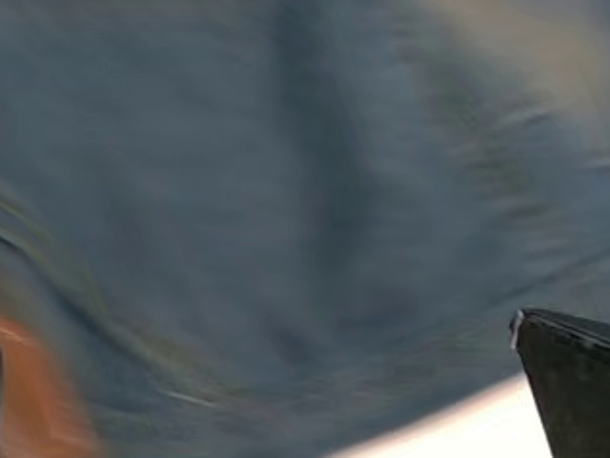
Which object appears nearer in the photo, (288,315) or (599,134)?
(288,315)

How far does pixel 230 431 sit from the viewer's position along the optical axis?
199 millimetres

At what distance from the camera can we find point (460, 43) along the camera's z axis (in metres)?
0.297

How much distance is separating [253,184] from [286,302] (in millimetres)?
40

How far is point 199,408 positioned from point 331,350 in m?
0.046

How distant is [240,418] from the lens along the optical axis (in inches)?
7.98

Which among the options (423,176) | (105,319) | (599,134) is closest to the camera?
(105,319)

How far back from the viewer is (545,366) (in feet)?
0.324

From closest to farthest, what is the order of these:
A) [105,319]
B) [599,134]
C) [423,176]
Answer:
[105,319] < [423,176] < [599,134]

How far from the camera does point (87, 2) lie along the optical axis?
0.238 m

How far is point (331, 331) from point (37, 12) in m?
0.130

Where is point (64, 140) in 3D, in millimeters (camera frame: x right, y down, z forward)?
(-68, -25, 211)

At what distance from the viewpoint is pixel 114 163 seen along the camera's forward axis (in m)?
0.218

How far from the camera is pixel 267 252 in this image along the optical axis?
23.3 cm

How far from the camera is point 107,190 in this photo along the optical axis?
0.213m

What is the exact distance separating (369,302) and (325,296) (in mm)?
14

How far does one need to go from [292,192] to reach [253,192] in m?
0.014

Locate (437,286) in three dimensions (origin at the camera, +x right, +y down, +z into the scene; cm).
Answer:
(4.0, 1.8, 24.1)

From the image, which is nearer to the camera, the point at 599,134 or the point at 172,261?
the point at 172,261

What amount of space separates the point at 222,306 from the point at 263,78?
8.5 cm

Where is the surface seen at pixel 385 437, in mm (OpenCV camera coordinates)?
(23, 61, 221)

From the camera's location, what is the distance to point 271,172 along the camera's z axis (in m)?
0.246

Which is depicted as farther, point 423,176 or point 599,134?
point 599,134
